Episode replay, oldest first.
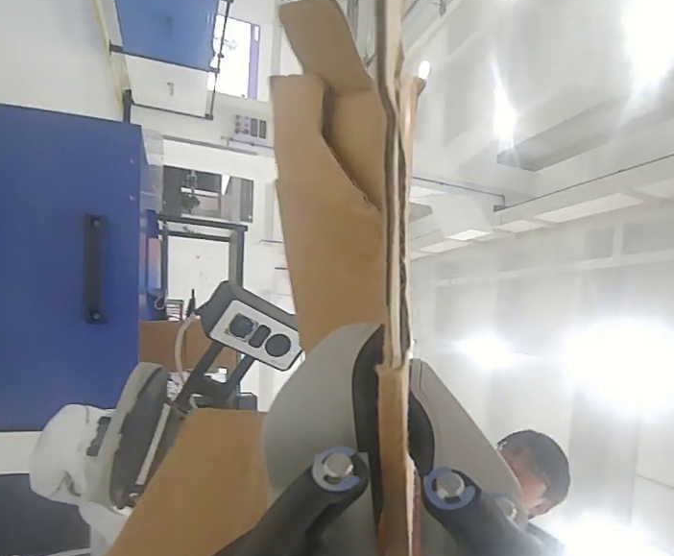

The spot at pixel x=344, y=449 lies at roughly 0.3 feet from the camera.
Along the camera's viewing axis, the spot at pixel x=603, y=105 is 16.2 feet out.
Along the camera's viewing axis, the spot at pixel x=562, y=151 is 18.4 feet out.
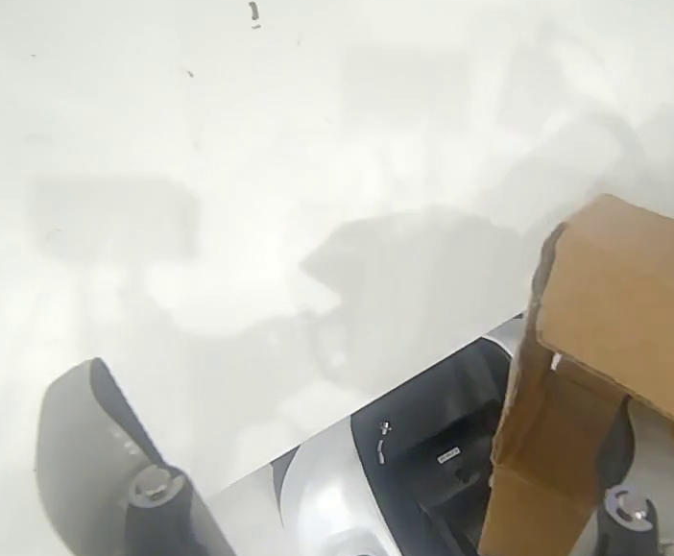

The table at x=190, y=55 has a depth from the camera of 0.8 feet.
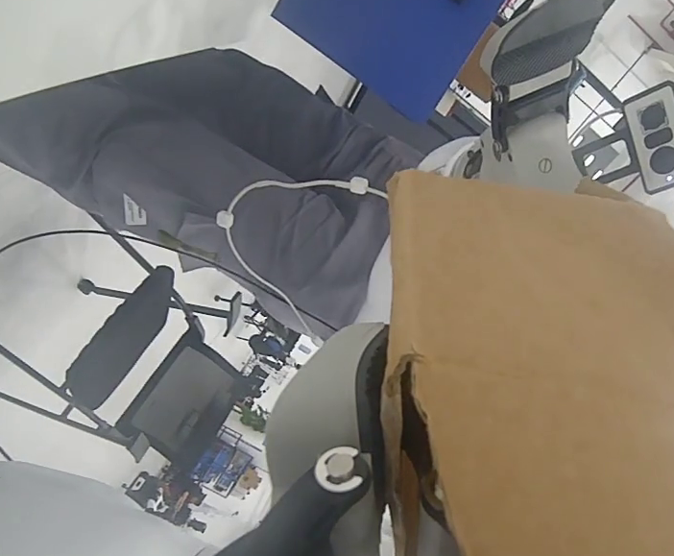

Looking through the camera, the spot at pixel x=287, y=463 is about 0.3 feet away.
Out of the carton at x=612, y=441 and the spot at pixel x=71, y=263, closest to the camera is the carton at x=612, y=441.
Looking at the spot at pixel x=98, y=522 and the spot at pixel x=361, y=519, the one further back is the spot at pixel x=98, y=522.
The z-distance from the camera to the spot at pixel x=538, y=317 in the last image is 0.3 feet.
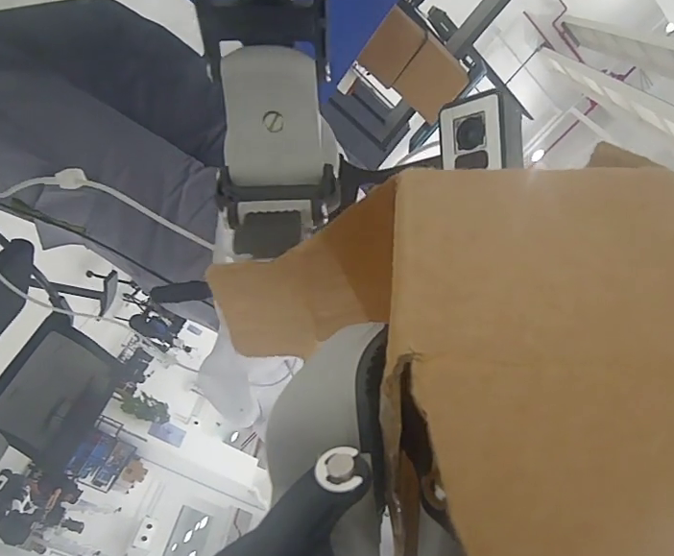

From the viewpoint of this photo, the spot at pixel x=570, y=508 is 0.2 feet away.
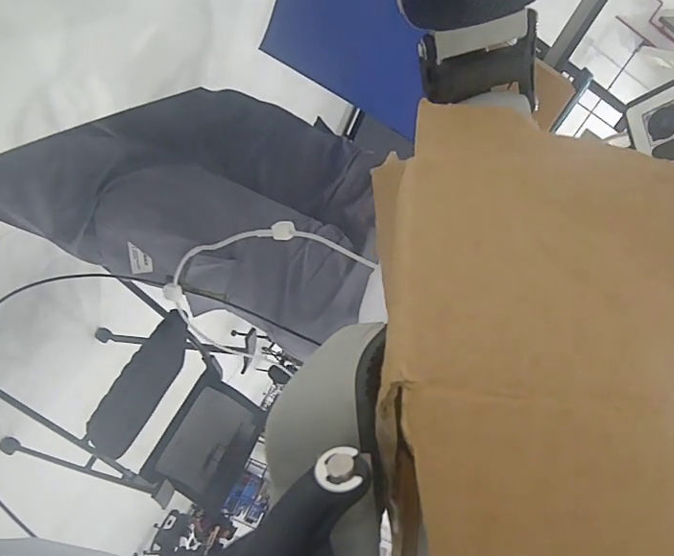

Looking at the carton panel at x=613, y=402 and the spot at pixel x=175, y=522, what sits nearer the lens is the carton panel at x=613, y=402.
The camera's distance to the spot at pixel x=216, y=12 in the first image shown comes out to 15.4 feet.
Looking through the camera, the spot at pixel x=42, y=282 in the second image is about 0.8 feet away.
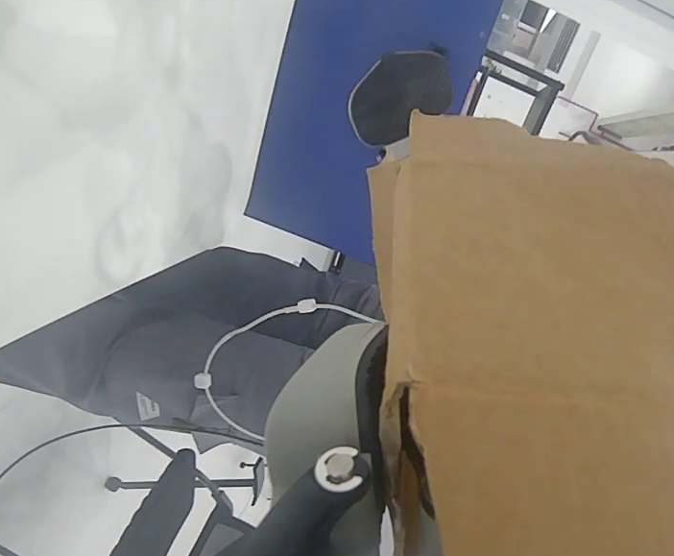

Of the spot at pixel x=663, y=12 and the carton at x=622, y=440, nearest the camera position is the carton at x=622, y=440.
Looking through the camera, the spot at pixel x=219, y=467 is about 6.8 feet away.
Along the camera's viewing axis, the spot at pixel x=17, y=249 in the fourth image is 4.8 feet out.
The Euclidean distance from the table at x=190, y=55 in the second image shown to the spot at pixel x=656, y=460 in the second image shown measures 0.8 feet.
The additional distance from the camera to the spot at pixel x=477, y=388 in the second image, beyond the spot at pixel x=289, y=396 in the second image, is 1.4 feet.
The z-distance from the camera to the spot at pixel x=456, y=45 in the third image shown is 1.9 feet.
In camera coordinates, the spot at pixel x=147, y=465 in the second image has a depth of 0.3 feet.
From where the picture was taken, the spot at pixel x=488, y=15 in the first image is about 18.0 feet away.
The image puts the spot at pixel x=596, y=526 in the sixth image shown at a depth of 0.2 feet.
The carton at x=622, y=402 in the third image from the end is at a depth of 0.2 feet.
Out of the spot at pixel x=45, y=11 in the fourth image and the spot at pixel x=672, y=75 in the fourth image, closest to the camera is the spot at pixel x=45, y=11 in the fourth image.
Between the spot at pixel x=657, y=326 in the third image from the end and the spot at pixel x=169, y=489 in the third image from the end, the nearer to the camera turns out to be the spot at pixel x=657, y=326 in the third image from the end.
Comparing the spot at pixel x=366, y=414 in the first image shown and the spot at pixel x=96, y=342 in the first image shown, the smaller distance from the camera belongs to the spot at pixel x=366, y=414 in the first image shown.
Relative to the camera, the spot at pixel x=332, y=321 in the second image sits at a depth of 0.9 feet.
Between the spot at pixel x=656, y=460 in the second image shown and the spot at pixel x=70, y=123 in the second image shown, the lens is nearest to the spot at pixel x=656, y=460 in the second image shown.
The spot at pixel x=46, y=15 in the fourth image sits 2.5 feet from the camera.
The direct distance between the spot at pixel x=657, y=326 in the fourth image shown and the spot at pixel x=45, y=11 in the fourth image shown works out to 3.1 feet.
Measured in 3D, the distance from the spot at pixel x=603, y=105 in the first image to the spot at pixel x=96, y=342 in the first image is 18.6 feet.
